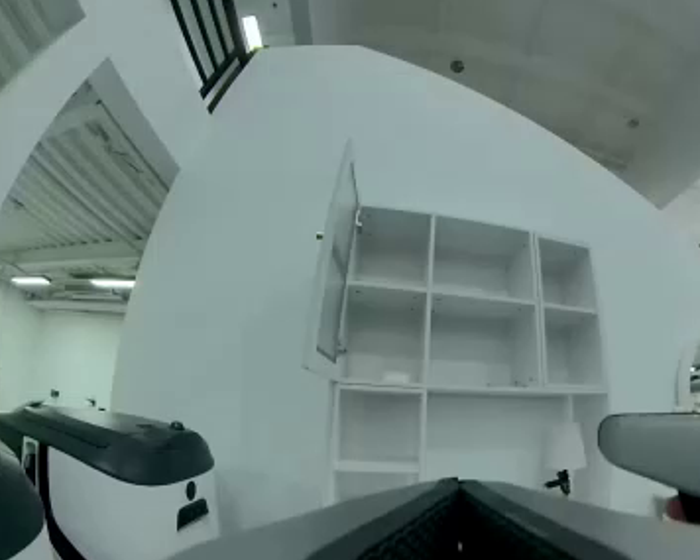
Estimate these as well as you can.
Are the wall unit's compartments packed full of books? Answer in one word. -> No
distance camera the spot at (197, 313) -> 4.5 feet
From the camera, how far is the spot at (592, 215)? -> 4.4 feet
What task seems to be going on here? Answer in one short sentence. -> The robot seems to be working near a white wall cabinet with an open door, though the exact task isn't clear.
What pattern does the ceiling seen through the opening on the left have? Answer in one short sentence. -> It has a ribbed pattern of parallel ridges.
